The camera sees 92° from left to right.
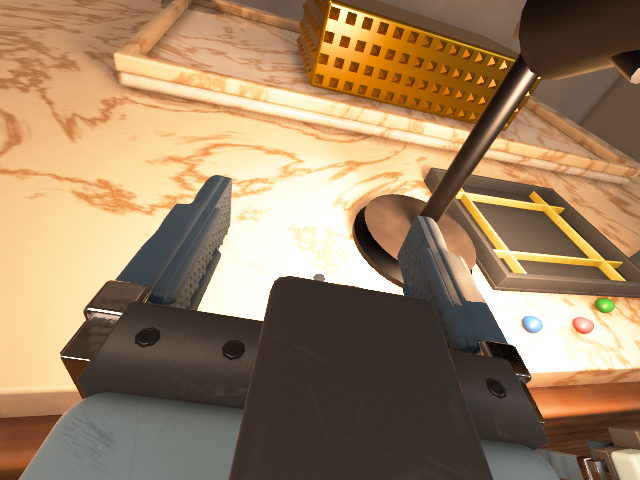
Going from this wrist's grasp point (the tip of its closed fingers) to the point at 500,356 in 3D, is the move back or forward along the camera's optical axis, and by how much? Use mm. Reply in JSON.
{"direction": "back", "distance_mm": 68}

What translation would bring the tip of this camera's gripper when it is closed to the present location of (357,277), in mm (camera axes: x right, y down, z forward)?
(41, 52, 185)

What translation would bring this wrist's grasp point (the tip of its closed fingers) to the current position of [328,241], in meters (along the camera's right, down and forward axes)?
(0.010, 0.012, 0.214)

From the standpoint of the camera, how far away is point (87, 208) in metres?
0.313

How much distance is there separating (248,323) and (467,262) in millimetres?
353

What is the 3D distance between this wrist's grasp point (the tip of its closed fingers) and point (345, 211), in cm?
27.1

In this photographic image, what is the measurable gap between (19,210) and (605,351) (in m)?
0.644

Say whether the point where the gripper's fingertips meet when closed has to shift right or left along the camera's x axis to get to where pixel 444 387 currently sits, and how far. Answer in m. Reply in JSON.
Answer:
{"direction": "right", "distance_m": 0.017}

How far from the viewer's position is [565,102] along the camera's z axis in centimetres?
220.8

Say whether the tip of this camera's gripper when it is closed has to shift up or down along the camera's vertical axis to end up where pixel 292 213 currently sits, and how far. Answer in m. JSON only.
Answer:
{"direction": "up", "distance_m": 0.023}

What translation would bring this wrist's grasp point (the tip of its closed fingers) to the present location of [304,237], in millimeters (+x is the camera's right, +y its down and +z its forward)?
(-19, 7, 208)

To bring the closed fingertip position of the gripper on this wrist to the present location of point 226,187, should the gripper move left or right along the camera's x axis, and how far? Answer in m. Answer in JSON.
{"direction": "left", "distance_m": 0.042}

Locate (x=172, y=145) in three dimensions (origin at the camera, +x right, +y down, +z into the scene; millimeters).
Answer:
(-206, -132, 430)

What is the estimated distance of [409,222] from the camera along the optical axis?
1.294ft

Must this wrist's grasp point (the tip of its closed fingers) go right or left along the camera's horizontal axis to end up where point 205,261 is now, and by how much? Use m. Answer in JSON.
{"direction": "left", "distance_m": 0.046}

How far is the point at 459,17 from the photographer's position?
1741mm

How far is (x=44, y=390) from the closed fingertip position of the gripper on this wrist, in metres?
0.215

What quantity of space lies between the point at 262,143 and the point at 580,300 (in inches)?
20.25

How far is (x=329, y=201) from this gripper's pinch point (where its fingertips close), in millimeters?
278

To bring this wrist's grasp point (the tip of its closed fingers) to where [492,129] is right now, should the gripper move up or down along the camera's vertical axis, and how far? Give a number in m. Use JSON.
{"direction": "up", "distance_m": 0.093}
